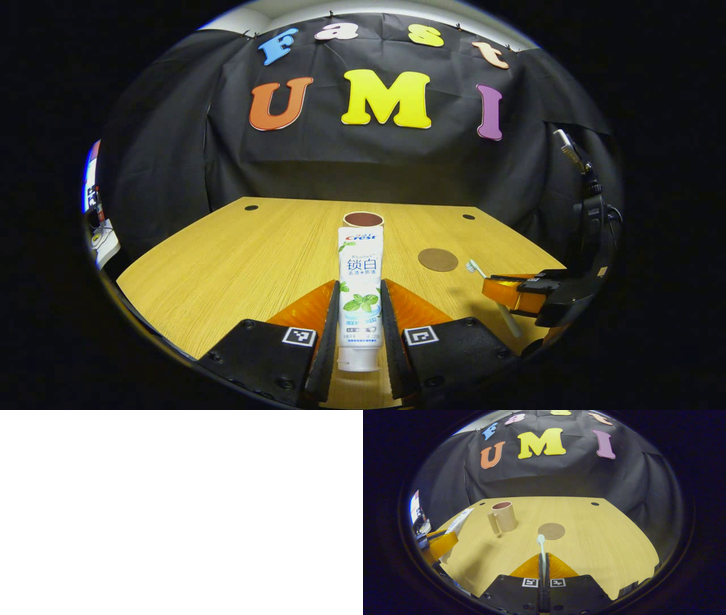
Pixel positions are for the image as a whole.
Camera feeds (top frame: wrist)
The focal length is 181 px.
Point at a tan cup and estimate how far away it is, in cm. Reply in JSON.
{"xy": [363, 219], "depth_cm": 33.2}
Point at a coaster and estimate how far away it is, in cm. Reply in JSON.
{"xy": [437, 259], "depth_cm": 33.7}
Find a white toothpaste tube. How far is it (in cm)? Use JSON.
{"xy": [359, 284], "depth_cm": 12.4}
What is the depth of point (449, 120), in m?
0.569
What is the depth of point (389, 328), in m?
0.079
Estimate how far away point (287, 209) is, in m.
0.579
